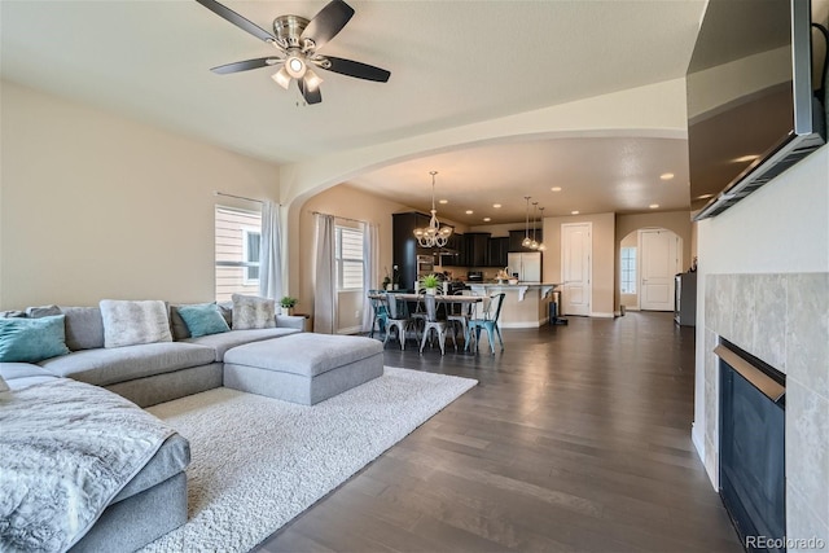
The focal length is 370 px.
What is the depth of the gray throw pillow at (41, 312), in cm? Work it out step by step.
Edges: (25, 313), (61, 310)
Physical span ≈ 30.5 cm
Apparent span = sqrt((61 - 25)^2 + (313 - 310)^2) = 36 px
Distance = focal length * physical span / apparent span = 370 * 30.5 / 36 = 313.5 cm
